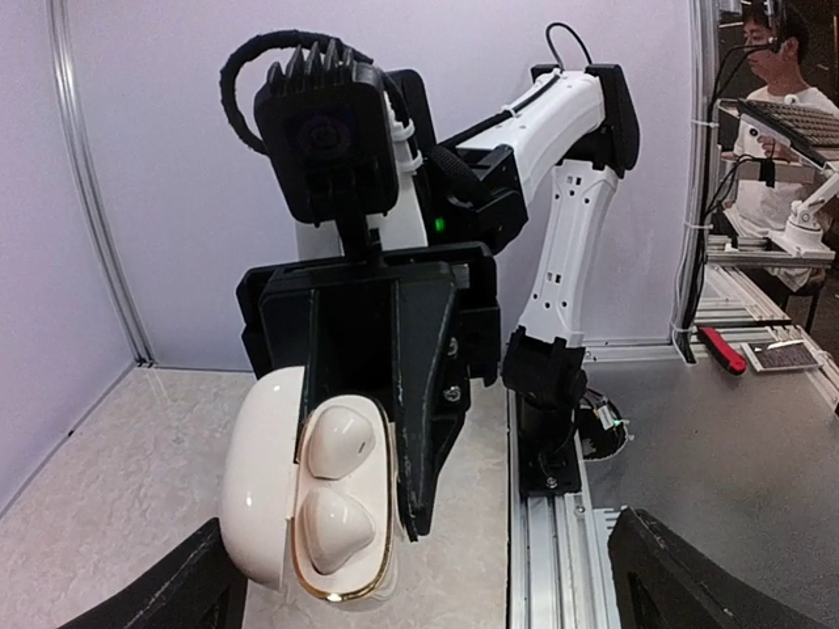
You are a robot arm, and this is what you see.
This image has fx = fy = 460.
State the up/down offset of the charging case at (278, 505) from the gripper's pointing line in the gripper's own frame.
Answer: 1.2cm up in the wrist view.
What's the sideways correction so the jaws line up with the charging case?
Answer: 3.1cm left, roughly.
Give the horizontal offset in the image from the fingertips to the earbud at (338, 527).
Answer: Estimate: 1.8cm left.
